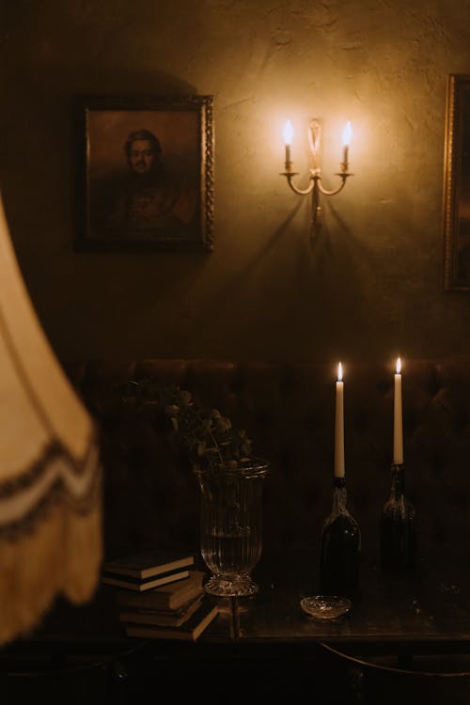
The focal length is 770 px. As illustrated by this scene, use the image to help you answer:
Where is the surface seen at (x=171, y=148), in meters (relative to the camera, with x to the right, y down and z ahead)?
(-0.21, -0.67, 2.54)

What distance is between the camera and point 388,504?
6.06 ft

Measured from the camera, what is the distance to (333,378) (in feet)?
7.95

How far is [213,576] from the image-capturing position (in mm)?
1759

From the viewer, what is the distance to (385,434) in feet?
7.91

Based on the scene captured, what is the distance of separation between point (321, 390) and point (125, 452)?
0.64m

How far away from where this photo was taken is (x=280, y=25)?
2.53m

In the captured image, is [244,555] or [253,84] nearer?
[244,555]

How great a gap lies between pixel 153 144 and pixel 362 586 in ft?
5.14

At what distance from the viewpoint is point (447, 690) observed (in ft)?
3.96

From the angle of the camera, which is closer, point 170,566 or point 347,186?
point 170,566

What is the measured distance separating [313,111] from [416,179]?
41cm

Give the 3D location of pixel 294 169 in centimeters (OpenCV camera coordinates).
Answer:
(20, -61, 255)

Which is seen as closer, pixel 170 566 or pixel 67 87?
pixel 170 566

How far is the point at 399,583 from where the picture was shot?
1745mm

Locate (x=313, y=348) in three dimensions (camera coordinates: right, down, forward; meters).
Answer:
(0.26, -0.01, 2.58)

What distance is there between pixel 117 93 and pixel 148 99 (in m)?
0.11

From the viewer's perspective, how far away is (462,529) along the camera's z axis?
94.6 inches

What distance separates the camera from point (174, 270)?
257cm

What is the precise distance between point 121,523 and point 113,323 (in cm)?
66

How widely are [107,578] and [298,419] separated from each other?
1.02 m
